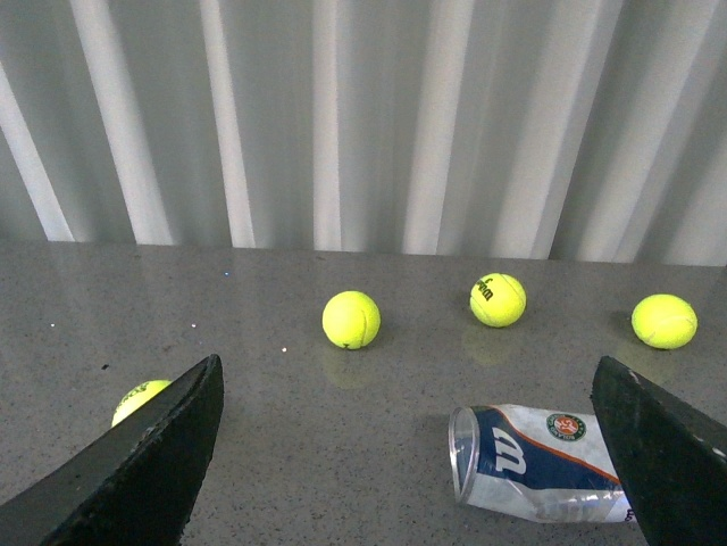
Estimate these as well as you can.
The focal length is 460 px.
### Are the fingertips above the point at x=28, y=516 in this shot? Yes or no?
Yes

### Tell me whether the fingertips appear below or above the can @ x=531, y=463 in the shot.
Above

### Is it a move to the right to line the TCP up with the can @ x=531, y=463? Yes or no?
Yes

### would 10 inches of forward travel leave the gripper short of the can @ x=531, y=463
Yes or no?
No

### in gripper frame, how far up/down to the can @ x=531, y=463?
8.2 inches down

